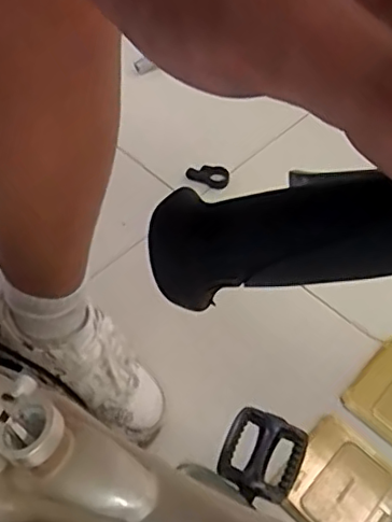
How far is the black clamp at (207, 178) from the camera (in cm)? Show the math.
Opposite edges: (185, 175), (229, 178)
Actual size: about 7.1 cm
Apparent size = sqrt((229 - 185)^2 + (178 - 175)^2) = 44 px
Focal length: about 610 px
Depth = focal length * actual size / apparent size = 610 * 7.1 / 44 = 98.4 cm
